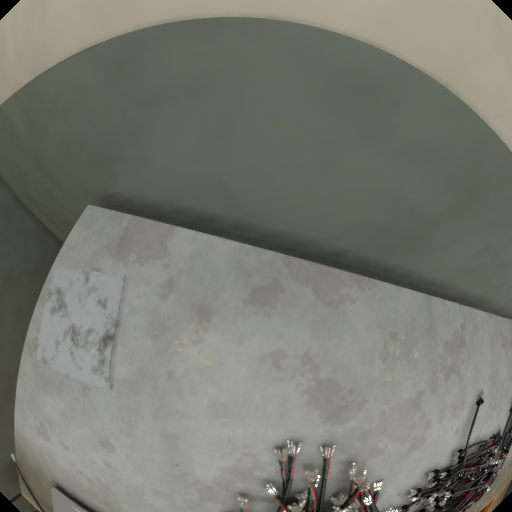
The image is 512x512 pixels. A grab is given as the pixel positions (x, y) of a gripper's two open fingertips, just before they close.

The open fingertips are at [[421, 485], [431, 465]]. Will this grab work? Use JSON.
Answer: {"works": true}

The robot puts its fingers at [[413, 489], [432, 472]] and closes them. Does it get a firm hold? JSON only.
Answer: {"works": false, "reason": "finger_hits_object"}

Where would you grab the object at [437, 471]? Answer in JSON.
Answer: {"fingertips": [[421, 483], [439, 466]]}

